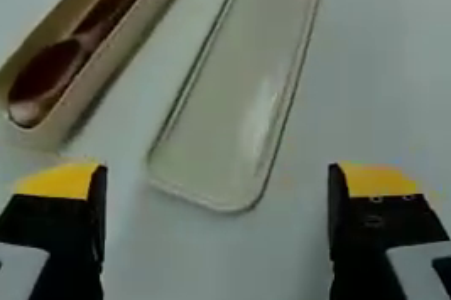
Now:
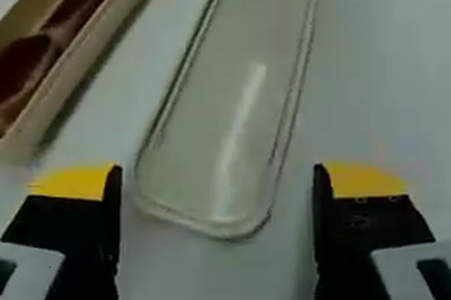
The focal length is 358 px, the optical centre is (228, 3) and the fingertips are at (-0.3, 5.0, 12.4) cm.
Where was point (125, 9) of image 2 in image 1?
[147, 18]
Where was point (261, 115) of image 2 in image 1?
[260, 110]
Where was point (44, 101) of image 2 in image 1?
[74, 96]
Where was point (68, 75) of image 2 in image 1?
[96, 74]
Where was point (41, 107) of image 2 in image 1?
[72, 100]
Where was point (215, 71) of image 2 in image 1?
[222, 72]
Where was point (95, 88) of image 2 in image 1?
[119, 85]
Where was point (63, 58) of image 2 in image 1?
[92, 59]
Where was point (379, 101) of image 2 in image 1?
[367, 100]
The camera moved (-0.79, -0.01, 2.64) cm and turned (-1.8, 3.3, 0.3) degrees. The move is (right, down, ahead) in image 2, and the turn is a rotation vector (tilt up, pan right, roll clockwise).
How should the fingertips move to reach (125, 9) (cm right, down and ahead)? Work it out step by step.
In image 1: (147, 18)
Lens distortion: small
Corrected for the turn = (147, 18) rotated by (1.8, -3.3, -0.3) degrees = (125, 7)
Parallax in y = 7 - 9 = -2 px, too small to triangulate
Depth ~ 18.3 cm
Right of the camera = (x - centre x) * depth / focal length = (125 - 228) * 18.3 / 358 = -5.3 cm
Down from the camera = (y - centre y) * depth / focal length = (9 - 3) * 18.3 / 358 = 0.3 cm
Offset = (right, down, depth) - fingertips = (-5.3, 0.3, 18.3) - (-0.3, 5.0, 12.4) = (-5.0, -4.7, 5.9) cm
Between the fingers? no
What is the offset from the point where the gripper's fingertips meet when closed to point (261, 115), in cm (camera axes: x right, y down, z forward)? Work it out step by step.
In image 1: (260, 110)
Lens distortion: small
Corrected for the turn = (260, 110) rotated by (1.8, -3.3, -0.3) degrees = (240, 97)
Parallax in x = 240 - 261 = -21 px
Pixels from centre = 240 - 228 = 12 px
Depth = (focal length * move right - pixels from centre * move ahead) / parallax = (358 * (-0.79) - 12 * 2.64) / (-21) = (-282.82 - 31.68) / (-21) = -314.5 / (-21) = 15.0 cm
Right of the camera ~ 1.4 cm
Down from the camera ~ 4.9 cm
Offset = (right, down, depth) - fingertips = (1.4, 4.9, 15.0) - (-0.3, 5.0, 12.4) = (1.7, -0.1, 2.6) cm
Between the fingers? no
